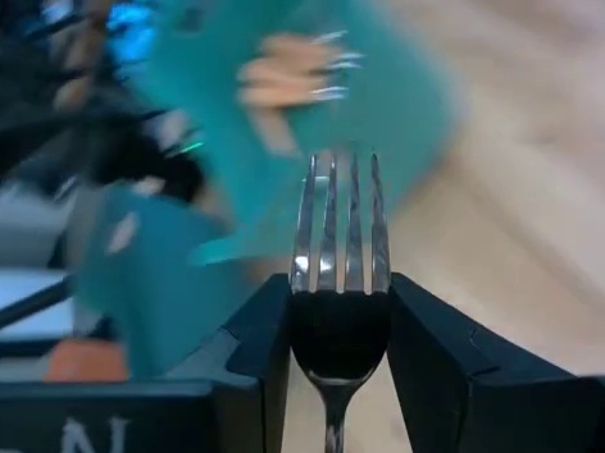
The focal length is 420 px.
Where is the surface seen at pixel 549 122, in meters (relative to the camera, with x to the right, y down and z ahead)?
(0.130, -0.055, 0.218)

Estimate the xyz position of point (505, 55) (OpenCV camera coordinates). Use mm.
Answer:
(117, -99, 239)

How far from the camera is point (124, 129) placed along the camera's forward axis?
1.584 ft

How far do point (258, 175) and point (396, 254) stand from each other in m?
0.171

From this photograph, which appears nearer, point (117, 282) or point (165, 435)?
point (165, 435)

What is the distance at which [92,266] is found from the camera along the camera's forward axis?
0.489m

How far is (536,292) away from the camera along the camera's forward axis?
21.4cm

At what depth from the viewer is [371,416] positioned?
285mm

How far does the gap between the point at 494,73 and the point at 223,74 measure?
0.916 feet

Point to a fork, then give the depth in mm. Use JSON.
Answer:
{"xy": [339, 333], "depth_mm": 92}

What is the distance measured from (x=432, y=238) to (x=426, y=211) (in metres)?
0.018

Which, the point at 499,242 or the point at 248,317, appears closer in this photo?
the point at 248,317

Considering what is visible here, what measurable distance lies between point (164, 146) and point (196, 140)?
0.123m

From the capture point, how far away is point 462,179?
252mm

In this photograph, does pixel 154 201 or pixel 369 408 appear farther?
pixel 154 201

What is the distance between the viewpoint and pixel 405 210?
281 mm

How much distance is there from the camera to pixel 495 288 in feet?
0.756

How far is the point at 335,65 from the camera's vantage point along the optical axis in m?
0.336
